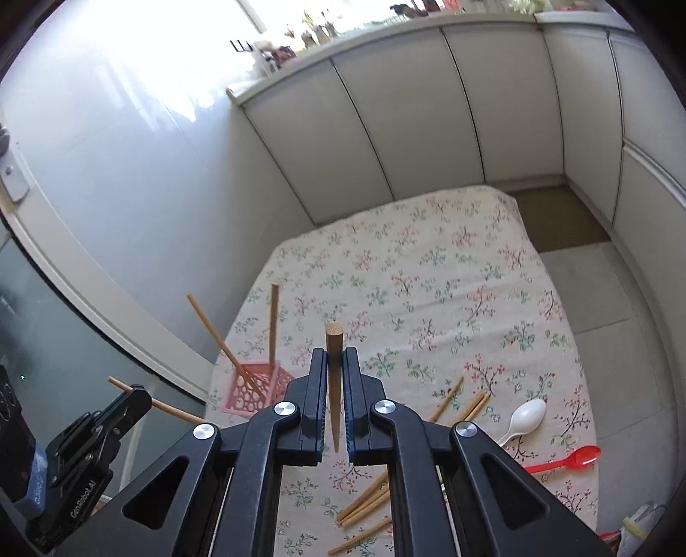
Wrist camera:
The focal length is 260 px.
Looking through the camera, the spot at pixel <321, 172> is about 102cm away.
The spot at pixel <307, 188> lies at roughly 109cm from the camera.
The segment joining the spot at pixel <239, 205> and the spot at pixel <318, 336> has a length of 58cm.
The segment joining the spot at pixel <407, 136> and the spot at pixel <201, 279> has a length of 85cm.
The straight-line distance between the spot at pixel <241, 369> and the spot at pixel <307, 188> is 94cm.
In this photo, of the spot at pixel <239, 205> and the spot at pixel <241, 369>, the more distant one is the spot at pixel <239, 205>.
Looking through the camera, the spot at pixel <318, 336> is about 45cm away.
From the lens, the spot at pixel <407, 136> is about 83cm away.
